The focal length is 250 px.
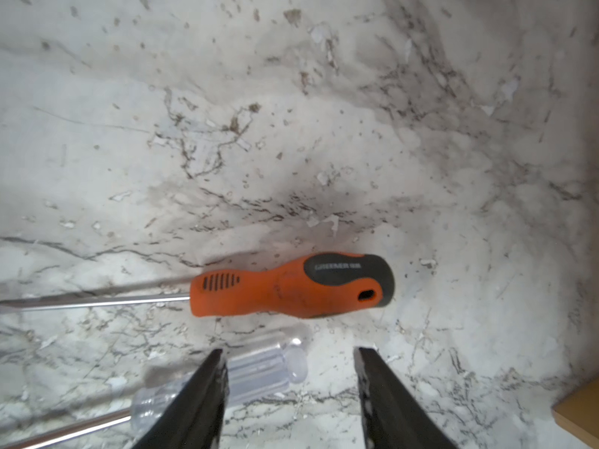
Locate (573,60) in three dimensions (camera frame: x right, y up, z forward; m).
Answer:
(0.144, 0.081, 0.140)

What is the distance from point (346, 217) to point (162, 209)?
0.261 ft

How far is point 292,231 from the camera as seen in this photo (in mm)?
114

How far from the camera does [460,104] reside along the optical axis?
0.125 m

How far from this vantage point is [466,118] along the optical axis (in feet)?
0.420

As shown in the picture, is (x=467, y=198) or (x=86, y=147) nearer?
(x=86, y=147)

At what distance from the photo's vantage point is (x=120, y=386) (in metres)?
0.104

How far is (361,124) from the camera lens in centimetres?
11.3

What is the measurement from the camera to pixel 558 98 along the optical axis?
14.2 centimetres

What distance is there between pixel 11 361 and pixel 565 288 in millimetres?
299

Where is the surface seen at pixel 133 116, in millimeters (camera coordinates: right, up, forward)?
(-60, 36, 87)

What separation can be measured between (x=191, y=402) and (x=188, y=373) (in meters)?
0.049

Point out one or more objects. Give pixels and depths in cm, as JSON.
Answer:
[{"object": "orange screwdriver", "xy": [276, 285], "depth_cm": 9.9}]

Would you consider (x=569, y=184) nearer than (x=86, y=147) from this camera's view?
No

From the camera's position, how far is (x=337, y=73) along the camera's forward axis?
106 mm

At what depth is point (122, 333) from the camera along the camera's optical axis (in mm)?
100

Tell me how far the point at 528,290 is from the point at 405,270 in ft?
0.308
